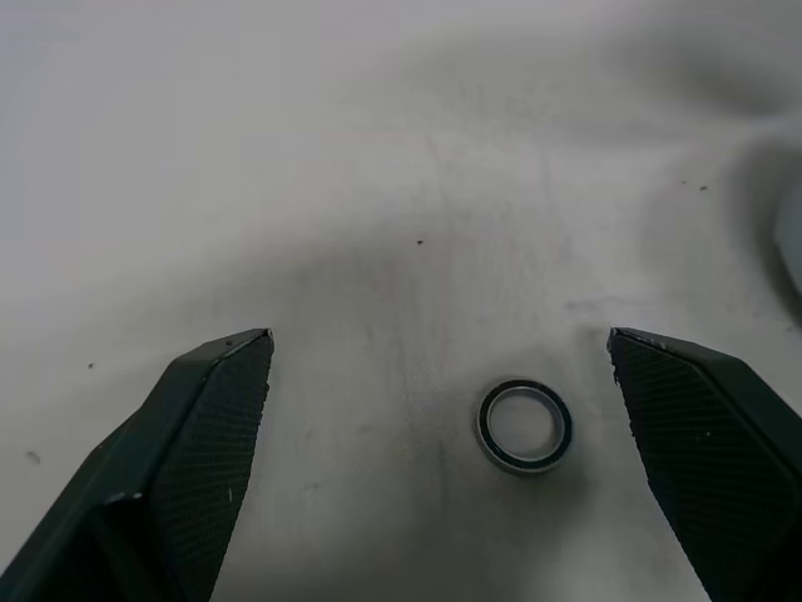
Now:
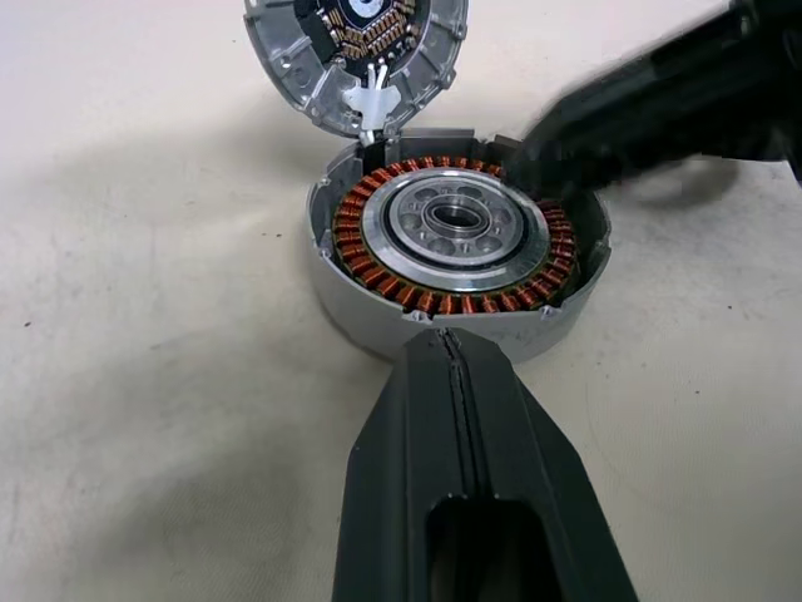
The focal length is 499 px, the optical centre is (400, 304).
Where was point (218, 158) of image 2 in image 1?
[605, 72]
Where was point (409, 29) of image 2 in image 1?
out of view
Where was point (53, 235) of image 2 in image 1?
[429, 138]
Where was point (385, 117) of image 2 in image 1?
out of view
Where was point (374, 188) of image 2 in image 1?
out of view
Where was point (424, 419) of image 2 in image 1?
on the gripper
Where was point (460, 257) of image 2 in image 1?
out of view
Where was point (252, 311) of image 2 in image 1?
[684, 285]
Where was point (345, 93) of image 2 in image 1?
out of view
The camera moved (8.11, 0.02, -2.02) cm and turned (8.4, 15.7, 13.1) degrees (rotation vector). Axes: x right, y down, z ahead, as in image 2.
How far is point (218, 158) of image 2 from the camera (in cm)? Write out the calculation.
Same point in image 1: (605, 72)
Lens distortion: small
Corrected for the turn = (605, 72) rotated by (-8.4, -15.7, -13.1) degrees = (410, 145)
Disparity in x = 410 − 218 = 192 px
Pixels from centre = 410 − 400 = 10 px
Depth = (focal length × move right − pixels from centre × move ahead) ÷ disparity = (499 × 8.11 − 10 × (-2.02)) ÷ 192 = (4046.89 − (-20.2)) ÷ 192 = 4067.09 ÷ 192 = 21.2 cm
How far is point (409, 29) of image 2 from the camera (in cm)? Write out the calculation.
Same point in image 1: out of view, so can't triangulate
Depth by eye ≈ 17.5 cm
